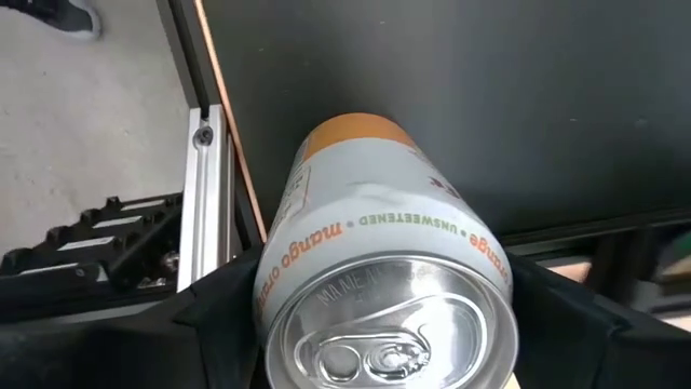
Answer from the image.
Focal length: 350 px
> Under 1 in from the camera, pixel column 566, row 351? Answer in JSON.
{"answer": false}
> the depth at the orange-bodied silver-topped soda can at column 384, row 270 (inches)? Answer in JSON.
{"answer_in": 2.7}
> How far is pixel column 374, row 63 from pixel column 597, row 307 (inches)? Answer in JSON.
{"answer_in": 6.1}
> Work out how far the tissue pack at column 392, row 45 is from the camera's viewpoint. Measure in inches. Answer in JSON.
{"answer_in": null}
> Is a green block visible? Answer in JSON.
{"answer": false}
